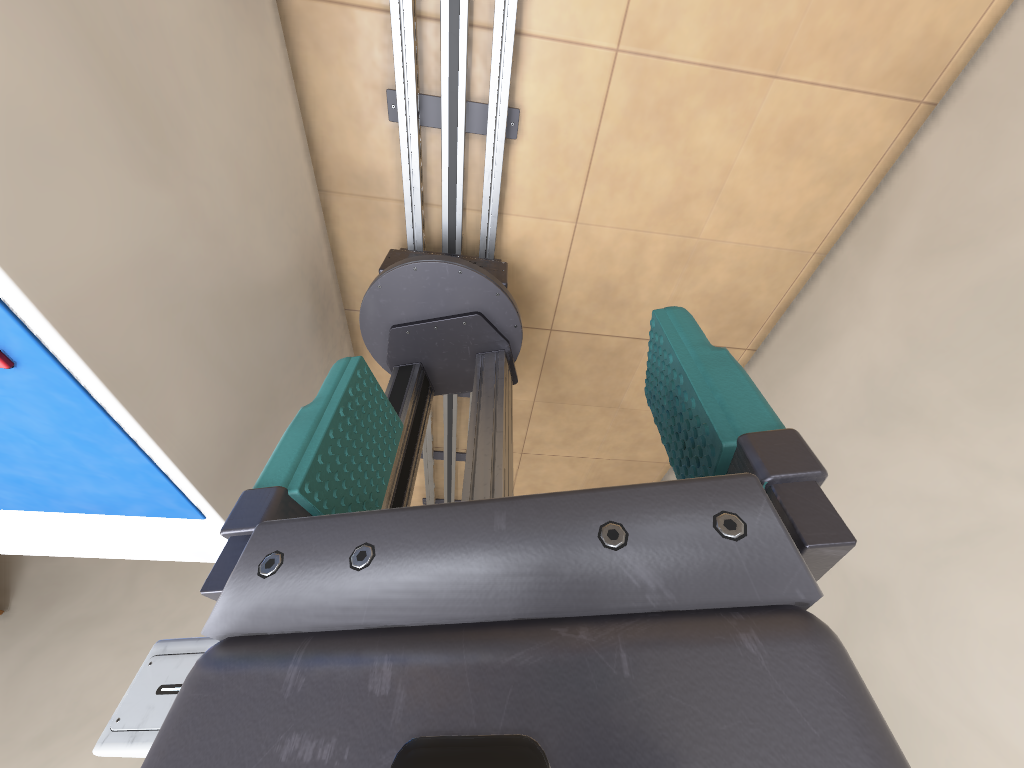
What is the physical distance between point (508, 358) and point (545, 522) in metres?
0.966

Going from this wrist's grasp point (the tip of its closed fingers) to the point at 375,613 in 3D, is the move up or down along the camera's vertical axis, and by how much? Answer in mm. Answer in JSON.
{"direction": "down", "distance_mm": 39}

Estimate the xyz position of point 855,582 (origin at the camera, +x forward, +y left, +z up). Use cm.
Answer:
(93.1, -87.1, -50.4)

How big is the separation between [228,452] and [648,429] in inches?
58.62

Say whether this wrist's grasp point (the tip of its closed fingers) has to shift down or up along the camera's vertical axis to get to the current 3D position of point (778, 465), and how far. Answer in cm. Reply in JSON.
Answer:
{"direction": "down", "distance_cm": 1.8}

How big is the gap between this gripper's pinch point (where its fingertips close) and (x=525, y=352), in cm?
121.0

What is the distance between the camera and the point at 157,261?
1.681 ft

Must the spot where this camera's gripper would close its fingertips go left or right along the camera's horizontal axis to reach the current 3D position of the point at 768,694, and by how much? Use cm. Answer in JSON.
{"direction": "right", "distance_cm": 3.0}

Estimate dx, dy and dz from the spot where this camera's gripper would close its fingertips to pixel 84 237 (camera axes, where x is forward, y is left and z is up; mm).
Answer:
(287, 486, 164)

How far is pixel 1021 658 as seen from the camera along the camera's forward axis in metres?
0.647

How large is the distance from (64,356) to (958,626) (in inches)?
60.05

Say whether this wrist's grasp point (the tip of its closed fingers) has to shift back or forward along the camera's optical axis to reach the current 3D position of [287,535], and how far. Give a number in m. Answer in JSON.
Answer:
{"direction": "back", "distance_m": 0.061}

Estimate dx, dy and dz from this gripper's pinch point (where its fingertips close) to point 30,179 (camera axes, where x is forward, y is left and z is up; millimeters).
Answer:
(234, 479, 200)

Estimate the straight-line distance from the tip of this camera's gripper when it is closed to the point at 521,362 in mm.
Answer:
1240

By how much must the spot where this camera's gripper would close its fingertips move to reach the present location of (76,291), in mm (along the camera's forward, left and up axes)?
(283, 491, 101)

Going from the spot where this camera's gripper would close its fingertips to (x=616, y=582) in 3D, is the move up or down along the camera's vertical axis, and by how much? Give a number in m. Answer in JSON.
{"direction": "down", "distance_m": 0.032}

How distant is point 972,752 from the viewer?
2.288ft

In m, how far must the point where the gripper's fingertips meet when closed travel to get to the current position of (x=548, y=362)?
1.247

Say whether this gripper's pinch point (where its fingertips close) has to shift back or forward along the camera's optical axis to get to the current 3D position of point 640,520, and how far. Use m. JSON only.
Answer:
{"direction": "back", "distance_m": 0.071}

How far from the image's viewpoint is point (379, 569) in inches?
2.45
